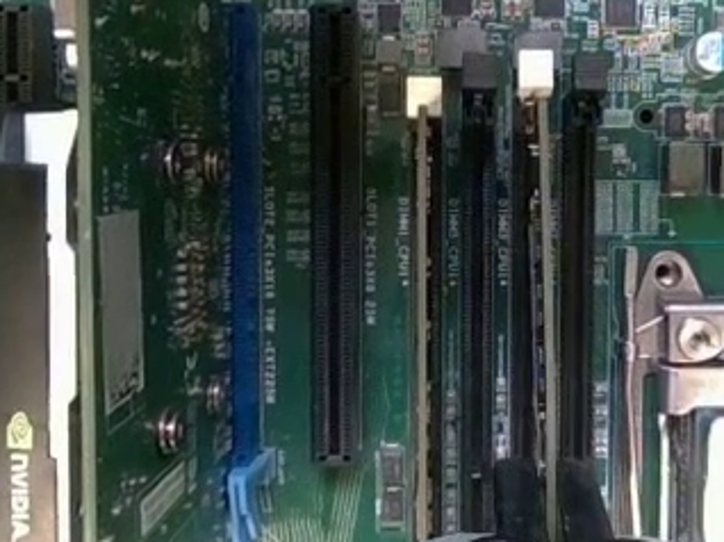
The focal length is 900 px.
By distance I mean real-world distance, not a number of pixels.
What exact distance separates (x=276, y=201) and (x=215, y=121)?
26 millimetres

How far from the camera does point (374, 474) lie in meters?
0.188

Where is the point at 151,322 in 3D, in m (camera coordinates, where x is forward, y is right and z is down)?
(0.137, -0.030, 0.007)

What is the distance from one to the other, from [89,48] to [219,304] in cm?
6.6

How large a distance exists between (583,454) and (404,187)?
2.57 inches

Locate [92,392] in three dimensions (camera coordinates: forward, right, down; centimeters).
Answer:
(11.8, -3.3, 1.5)

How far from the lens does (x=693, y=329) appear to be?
174mm

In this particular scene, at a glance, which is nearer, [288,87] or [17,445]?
[17,445]

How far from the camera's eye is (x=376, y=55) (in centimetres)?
18.0

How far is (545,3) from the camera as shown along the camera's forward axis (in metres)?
0.175

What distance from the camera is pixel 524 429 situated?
0.181 m

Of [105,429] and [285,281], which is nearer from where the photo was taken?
[105,429]

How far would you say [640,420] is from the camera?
0.179 m

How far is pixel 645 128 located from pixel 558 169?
0.020 metres

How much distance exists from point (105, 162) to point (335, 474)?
0.307 feet

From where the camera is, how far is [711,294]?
0.177 metres

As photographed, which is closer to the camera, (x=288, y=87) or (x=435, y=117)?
(x=435, y=117)

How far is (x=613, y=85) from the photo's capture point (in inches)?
6.92

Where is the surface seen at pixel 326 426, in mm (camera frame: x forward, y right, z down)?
(186, -7, 31)

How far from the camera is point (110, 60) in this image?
0.393 feet

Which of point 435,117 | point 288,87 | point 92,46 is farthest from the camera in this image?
point 288,87

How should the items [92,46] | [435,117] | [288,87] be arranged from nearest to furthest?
[92,46] < [435,117] < [288,87]
